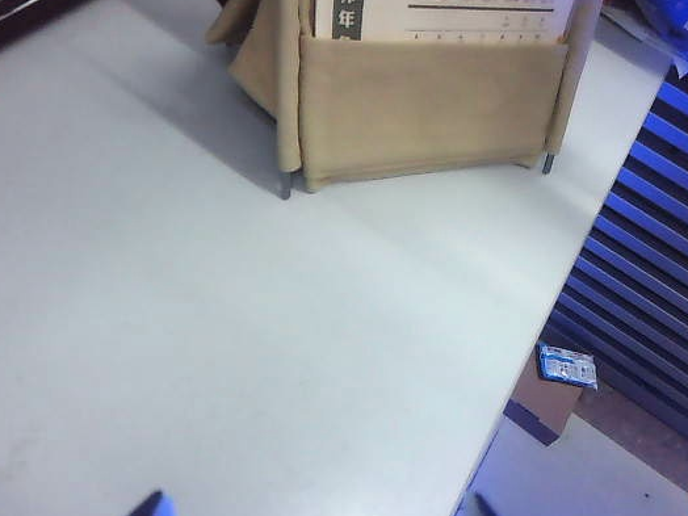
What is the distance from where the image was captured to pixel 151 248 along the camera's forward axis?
0.29m

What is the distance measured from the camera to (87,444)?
9.05 inches

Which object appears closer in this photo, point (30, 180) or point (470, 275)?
point (30, 180)

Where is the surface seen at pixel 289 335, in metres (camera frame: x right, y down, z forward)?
(-0.025, 0.036, 0.278)

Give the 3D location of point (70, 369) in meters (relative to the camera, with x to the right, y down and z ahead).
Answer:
(-0.109, 0.045, 0.245)

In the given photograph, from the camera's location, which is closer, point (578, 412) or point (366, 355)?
point (366, 355)

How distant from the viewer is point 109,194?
0.987 ft

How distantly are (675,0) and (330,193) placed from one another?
1.256 feet

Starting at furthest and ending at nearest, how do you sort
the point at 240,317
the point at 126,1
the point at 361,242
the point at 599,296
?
the point at 599,296 > the point at 126,1 > the point at 361,242 > the point at 240,317

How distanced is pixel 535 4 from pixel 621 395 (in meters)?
1.08

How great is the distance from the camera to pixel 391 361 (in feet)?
0.93

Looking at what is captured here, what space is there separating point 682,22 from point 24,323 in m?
0.56

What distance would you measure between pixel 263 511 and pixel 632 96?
44.2cm

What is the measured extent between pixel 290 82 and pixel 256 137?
6.3 cm

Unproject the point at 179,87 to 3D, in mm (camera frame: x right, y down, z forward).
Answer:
(-97, -101, 359)

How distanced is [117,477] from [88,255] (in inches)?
4.04

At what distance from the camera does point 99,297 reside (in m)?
0.27

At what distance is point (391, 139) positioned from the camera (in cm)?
33.5

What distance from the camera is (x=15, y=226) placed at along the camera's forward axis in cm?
27.7

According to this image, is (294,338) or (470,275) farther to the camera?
(470,275)

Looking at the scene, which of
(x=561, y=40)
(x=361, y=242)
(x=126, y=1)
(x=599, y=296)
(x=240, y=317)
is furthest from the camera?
(x=599, y=296)

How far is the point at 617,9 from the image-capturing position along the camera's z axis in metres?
0.55

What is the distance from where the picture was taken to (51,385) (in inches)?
9.44
